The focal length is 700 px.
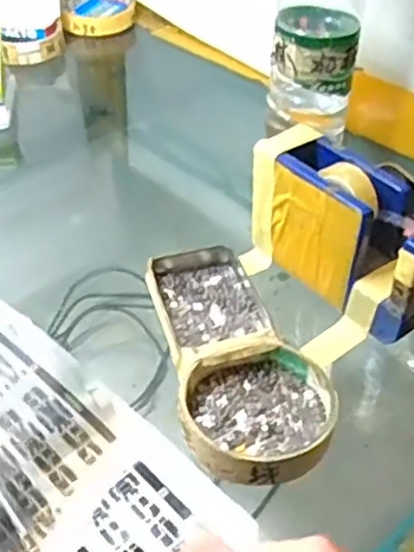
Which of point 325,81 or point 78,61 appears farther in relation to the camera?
point 78,61

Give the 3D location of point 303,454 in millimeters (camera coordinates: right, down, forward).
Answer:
(49, 90, 353)

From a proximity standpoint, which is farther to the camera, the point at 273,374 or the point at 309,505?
the point at 309,505

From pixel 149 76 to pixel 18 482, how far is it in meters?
0.763

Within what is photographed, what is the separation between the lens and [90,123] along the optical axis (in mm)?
946

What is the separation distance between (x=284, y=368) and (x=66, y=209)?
539 millimetres

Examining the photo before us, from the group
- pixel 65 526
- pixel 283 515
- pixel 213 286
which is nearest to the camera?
pixel 65 526

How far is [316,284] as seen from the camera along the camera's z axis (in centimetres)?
45.4

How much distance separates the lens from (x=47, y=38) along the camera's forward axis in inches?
28.28

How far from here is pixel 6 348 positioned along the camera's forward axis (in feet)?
1.193

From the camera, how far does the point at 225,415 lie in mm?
384

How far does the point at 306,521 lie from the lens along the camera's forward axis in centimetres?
51.4

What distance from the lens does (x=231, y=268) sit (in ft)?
1.558

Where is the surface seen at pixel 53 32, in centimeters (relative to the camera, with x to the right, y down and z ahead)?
(-15.7, -25.0, 73.0)

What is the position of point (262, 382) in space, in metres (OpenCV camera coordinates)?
(0.032, 0.061, 0.400)

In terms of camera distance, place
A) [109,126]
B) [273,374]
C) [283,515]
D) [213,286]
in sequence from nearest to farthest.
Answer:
[273,374], [213,286], [283,515], [109,126]

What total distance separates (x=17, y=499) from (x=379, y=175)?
0.275 meters

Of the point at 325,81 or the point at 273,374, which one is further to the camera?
the point at 325,81

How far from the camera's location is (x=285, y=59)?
52.1cm

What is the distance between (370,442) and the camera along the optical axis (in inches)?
22.46

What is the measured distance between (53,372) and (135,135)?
0.657 meters

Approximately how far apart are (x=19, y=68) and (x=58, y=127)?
0.489ft

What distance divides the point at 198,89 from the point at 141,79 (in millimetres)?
91
